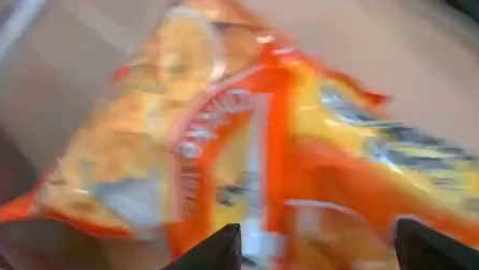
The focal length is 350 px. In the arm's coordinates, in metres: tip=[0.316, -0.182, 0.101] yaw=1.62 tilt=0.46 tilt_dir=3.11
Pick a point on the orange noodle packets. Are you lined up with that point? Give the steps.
Orange noodle packets: pixel (274, 173)
Spot straight below the gripper: (293, 227)
Gap right in the picture ≈ -0.013 m
Gap up in the picture ≈ 0.026 m
Picture right, in the arm's axes = (cos(yaw), sin(yaw)) = (cos(1.62), sin(1.62)) = (-0.049, 0.999)
Picture up, in the arm's axes = (-sin(yaw), cos(yaw)) = (-0.999, -0.049)
Move = gap right * picture right + gap up * picture up = -0.013 * (-0.049, 0.999) + 0.026 * (-0.999, -0.049) = (-0.025, -0.014) m
Target = tip + move = (0.316, -0.182) + (-0.025, -0.014) = (0.291, -0.196) m
Distance to move = sqrt((-0.025)^2 + (-0.014)^2) = 0.029 m
Lined up (within 0.02 m)? 0.029 >= 0.02, so no
